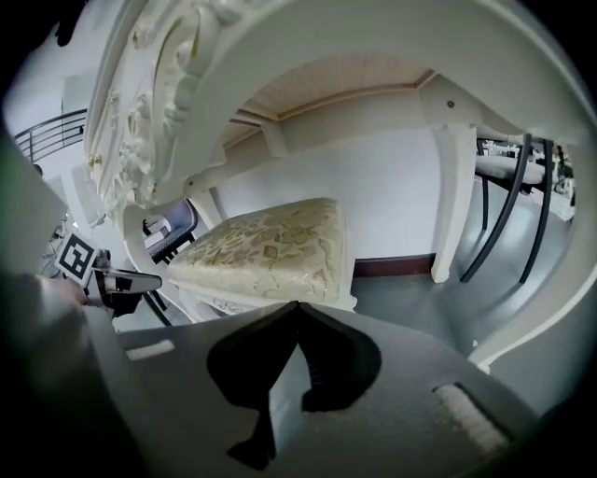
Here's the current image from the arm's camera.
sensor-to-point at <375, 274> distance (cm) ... 54.4
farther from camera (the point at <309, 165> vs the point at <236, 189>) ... point at <236, 189>
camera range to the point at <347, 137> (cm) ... 34.0
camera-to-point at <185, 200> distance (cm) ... 51.2
